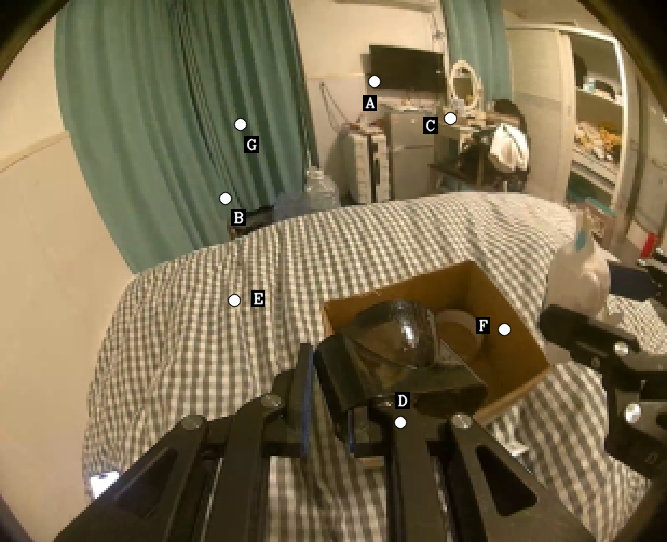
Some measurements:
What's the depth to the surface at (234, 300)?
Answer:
1.4 feet
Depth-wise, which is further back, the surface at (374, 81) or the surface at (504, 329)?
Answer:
the surface at (374, 81)
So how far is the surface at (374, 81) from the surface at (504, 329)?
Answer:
7.5 feet
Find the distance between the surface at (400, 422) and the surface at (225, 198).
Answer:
7.5 feet
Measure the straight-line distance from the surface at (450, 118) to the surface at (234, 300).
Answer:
7.9 feet
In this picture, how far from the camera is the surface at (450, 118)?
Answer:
5.8 feet
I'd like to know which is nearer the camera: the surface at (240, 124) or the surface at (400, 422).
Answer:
the surface at (400, 422)
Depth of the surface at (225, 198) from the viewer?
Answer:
6.6 feet
